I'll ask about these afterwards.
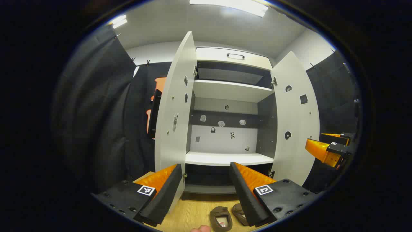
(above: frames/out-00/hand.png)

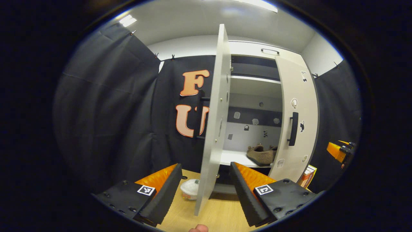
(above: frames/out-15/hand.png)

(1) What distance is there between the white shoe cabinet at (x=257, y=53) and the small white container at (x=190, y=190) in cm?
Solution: Roughly 93 centimeters
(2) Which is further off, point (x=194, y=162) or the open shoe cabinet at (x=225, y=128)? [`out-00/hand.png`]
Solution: The open shoe cabinet at (x=225, y=128)
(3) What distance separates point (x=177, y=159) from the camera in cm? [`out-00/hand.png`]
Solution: Roughly 31 centimeters
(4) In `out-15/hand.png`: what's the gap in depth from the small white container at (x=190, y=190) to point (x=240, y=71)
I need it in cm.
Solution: Roughly 25 centimeters
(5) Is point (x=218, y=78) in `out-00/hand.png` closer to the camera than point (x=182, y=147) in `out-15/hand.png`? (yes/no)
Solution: Yes
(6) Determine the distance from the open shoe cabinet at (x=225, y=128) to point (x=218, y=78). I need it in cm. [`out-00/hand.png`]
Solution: Roughly 46 centimeters
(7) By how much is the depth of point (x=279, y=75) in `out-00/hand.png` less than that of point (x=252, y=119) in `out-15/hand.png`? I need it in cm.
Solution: 26 centimeters
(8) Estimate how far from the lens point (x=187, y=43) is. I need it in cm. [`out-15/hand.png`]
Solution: Roughly 100 centimeters
